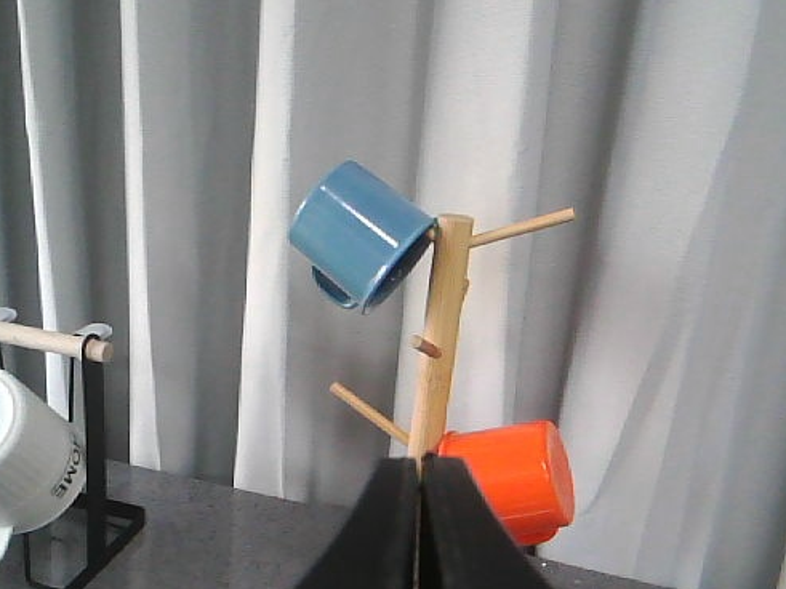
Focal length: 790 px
[request] If the blue mug at pixel (359, 231) marks the destination, how far should the wooden mug tree at pixel (455, 237) travel left/right, up/down and forward/back as the camera sees it? (in inches)
[reply] left by 2.2, up by 0.1, back by 0.2
[request] Is the blue mug too wide for a parallel gripper with a 1.2 in stroke?
[reply] yes
